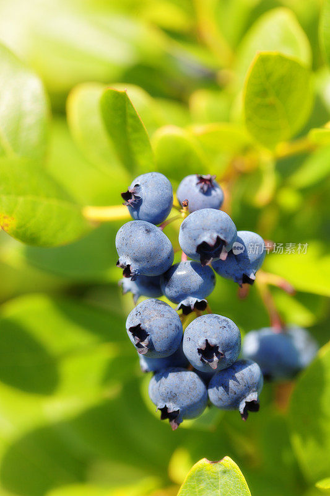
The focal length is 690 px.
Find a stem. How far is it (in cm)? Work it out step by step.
Location: (270, 307)
Edge pixels: (259, 281), (280, 332)
Apparent span = √((280 - 259)² + (332 - 281)²) = 55 px
True span ≈ 1.7 cm
Depth = focal length · true span / apparent span = 690 · 1.7 / 55 = 21.3 cm
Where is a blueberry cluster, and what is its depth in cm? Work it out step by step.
Location: (190, 287)
Edge pixels: (162, 174), (218, 407)
Apparent span = √((218 - 162)² + (407 - 174)²) = 240 px
True span ≈ 5.9 cm
Depth = focal length · true span / apparent span = 690 · 5.9 / 240 = 17.0 cm
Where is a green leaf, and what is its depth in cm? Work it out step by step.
Location: (276, 98)
Edge pixels: (272, 147), (280, 54)
Apparent span = √((280 - 272)² + (147 - 54)²) = 93 px
True span ≈ 2.7 cm
Depth = focal length · true span / apparent span = 690 · 2.7 / 93 = 20.0 cm
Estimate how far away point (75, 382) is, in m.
0.231
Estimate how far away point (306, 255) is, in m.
0.227
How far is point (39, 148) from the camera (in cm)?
20.8
